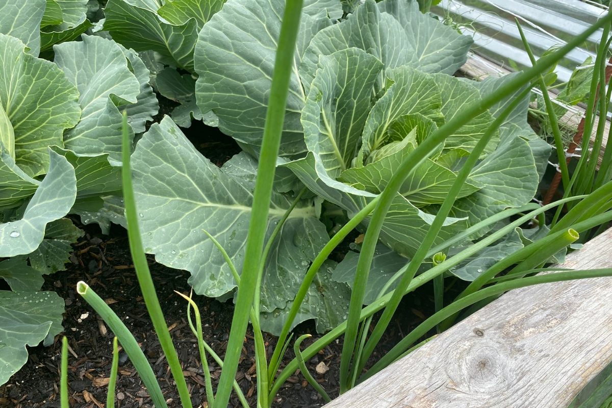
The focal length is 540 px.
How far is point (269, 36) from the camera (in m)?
0.745
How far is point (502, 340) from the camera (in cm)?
57.3
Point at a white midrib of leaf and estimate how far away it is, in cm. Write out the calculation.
Pixel: (247, 208)
Edges: (156, 196), (313, 214)
Span in pixels = sqrt((313 - 156)**2 + (214 - 196)**2) = 158 px
Physical span ~ 24.2 cm
Distance from the camera = focal length * physical span / span in pixels = 540 * 24.2 / 158 = 82.7 cm
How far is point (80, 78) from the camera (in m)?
0.808
